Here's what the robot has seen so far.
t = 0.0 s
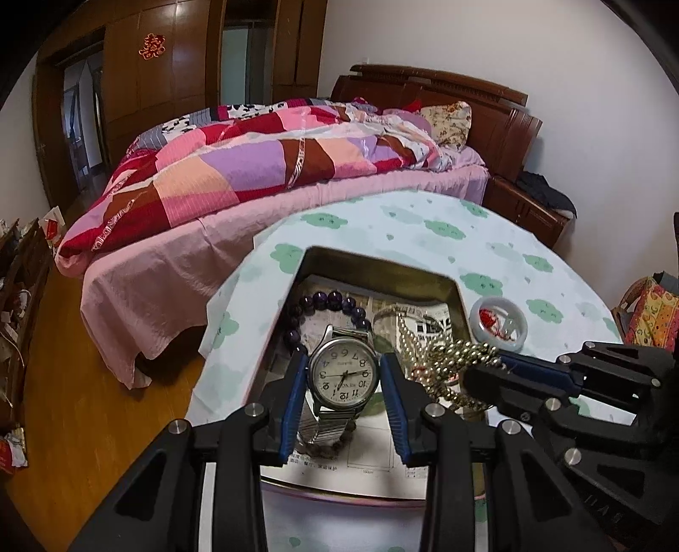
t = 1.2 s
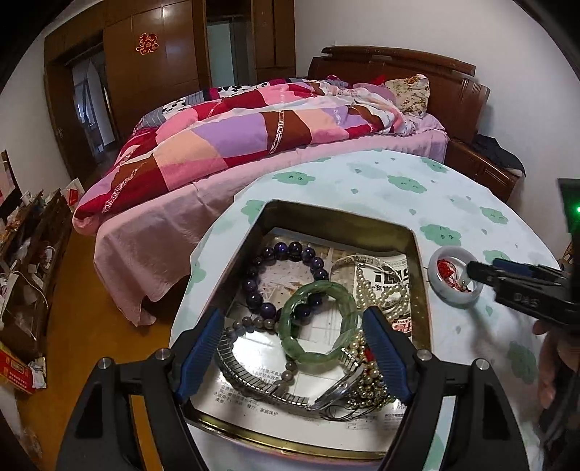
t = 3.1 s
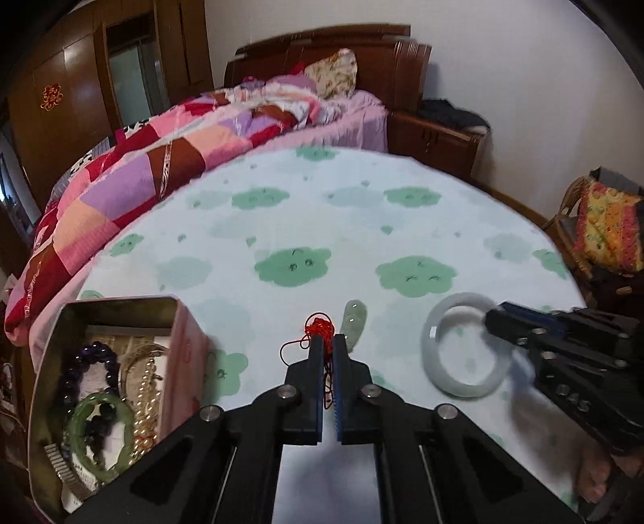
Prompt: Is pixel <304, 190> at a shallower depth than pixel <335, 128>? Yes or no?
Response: yes

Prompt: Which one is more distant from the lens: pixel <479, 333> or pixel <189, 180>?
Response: Pixel <189, 180>.

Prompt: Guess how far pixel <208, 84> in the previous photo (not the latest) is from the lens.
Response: 208.2 cm.

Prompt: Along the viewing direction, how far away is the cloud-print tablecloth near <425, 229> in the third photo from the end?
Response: I'd say 37.6 cm.

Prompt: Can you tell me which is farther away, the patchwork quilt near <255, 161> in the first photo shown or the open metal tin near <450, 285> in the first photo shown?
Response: Farther: the patchwork quilt

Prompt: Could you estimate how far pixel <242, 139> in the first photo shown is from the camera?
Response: I'd say 76.0 cm.

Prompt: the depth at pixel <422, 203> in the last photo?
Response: Maybe 26.2 cm.

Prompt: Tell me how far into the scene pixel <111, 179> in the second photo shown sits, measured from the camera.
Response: Maybe 55.9 cm.

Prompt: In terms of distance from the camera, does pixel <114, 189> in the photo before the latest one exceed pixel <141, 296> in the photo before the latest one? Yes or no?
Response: no

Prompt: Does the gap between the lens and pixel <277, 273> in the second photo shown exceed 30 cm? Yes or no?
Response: no

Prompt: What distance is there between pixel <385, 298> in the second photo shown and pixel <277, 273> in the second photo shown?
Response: Approximately 10.0 cm.

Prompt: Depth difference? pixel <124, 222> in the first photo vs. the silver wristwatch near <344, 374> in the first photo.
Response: It's 37.5 cm farther away.

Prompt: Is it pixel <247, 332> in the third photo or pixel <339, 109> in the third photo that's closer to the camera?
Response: pixel <247, 332> in the third photo

